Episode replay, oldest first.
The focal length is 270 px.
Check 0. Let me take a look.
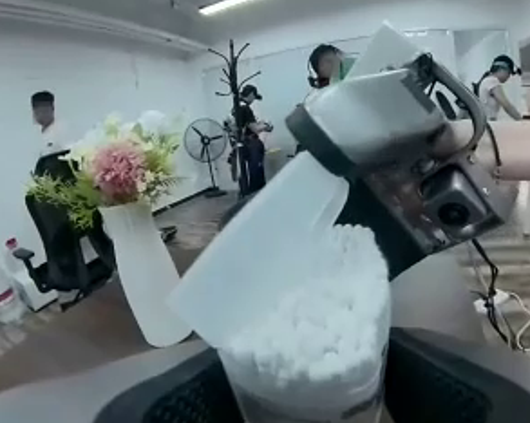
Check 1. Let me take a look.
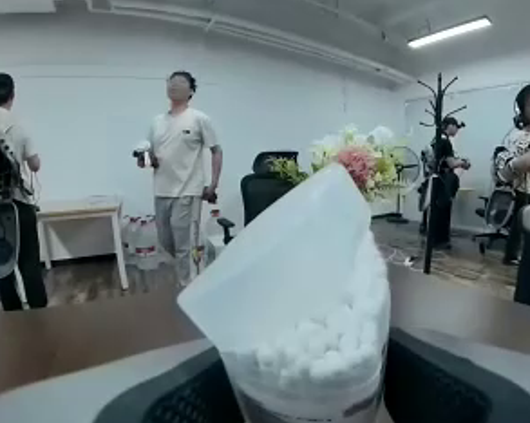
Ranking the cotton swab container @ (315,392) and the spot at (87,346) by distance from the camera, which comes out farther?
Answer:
The spot at (87,346) lies farther out.
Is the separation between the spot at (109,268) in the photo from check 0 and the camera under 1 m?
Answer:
No
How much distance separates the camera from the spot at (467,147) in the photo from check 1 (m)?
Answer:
The spot at (467,147) in the photo from check 1 sits about 3.49 m away.
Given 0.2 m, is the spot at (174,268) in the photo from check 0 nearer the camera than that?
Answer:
No
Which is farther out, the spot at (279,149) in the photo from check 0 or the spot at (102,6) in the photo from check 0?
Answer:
The spot at (279,149) in the photo from check 0 is the farther one.
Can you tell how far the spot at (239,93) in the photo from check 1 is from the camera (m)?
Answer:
3.37 m or so.
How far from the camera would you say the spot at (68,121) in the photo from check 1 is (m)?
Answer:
Roughly 2.61 m from the viewpoint.
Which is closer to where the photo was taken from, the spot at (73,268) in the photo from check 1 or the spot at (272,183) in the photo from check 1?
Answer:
The spot at (272,183) in the photo from check 1 is the nearer one.
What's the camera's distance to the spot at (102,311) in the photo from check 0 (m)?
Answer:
About 0.54 m.
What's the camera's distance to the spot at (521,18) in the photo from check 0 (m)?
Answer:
The spot at (521,18) in the photo from check 0 sits about 2.43 m away.
